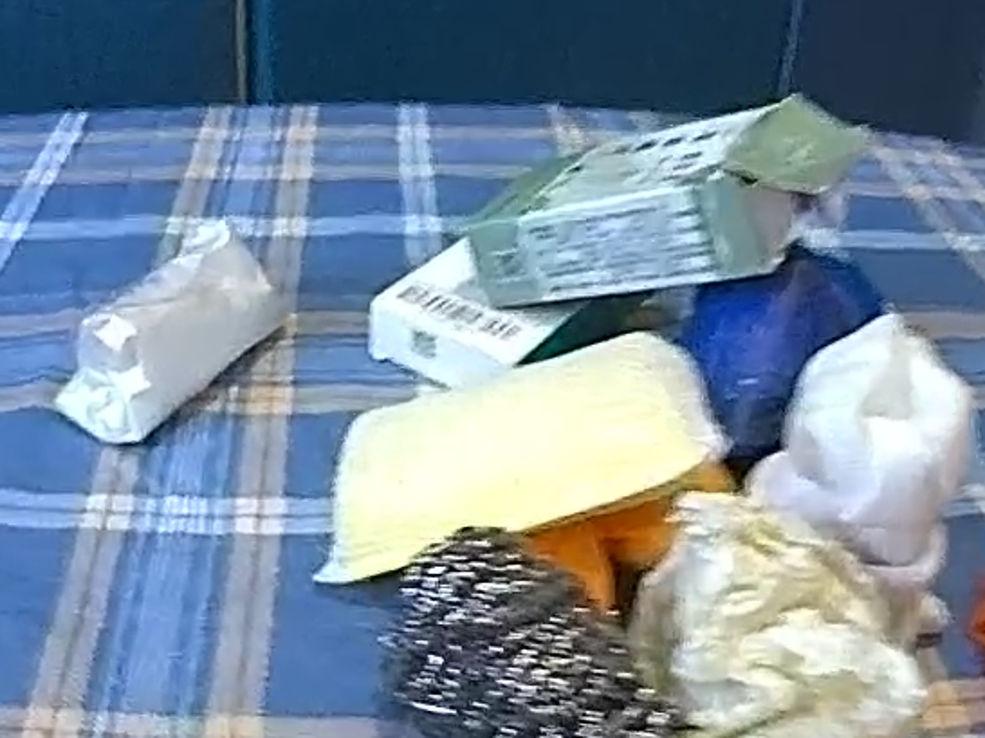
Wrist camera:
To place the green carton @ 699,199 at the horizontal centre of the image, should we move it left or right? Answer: Left
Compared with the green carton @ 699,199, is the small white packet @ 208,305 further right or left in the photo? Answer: Left
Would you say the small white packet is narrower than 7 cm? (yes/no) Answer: Yes
